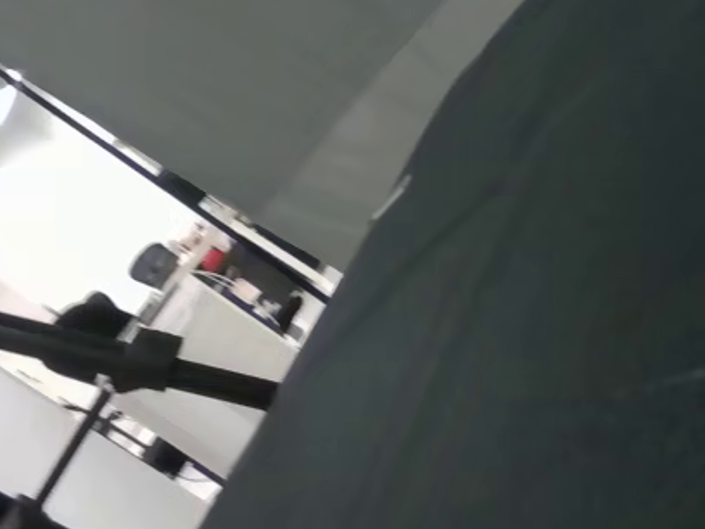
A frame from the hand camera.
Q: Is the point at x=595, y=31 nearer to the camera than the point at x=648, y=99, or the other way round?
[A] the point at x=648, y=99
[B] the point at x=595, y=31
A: [A]
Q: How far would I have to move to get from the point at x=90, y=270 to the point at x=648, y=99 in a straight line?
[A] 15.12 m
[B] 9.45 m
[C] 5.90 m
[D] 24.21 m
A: [C]
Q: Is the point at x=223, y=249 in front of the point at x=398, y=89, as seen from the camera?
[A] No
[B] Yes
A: [A]
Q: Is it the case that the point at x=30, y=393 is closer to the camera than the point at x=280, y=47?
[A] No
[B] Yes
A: [A]
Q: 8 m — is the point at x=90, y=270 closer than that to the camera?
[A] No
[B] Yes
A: [B]
